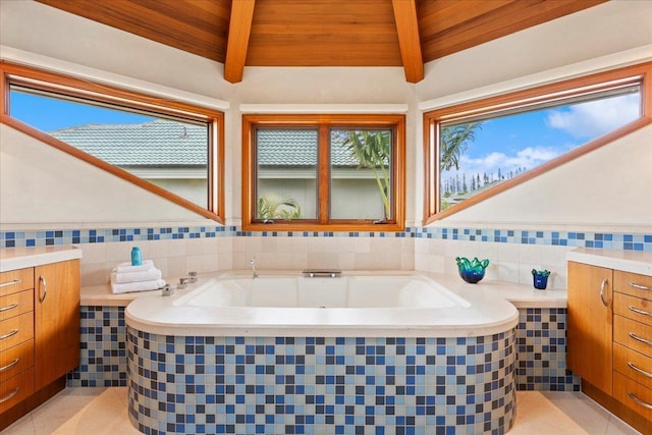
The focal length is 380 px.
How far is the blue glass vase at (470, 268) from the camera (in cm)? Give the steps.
Edges: (456, 264), (489, 264)
True size ≈ 23.7 cm
Size in the image = 489 - 456 = 33 px
Depth = focal length × true size / size in the image = 380 × 23.7 / 33 = 272.9 cm
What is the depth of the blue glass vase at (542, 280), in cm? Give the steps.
Edges: (541, 269), (541, 289)
True size ≈ 13.2 cm
Size in the image = 289 - 269 = 20 px
Depth = focal length × true size / size in the image = 380 × 13.2 / 20 = 250.8 cm
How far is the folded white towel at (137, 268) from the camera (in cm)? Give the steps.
Edges: (112, 269), (154, 264)
True size ≈ 26.7 cm
Size in the image = √((154 - 112)² + (269 - 264)²) = 42 px
Depth = focal length × true size / size in the image = 380 × 26.7 / 42 = 241.6 cm
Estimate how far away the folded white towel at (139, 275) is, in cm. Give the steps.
Edges: (110, 279), (161, 273)
True size ≈ 32.5 cm
Size in the image = √((161 - 110)² + (279 - 273)²) = 51 px
Depth = focal length × true size / size in the image = 380 × 32.5 / 51 = 242.2 cm
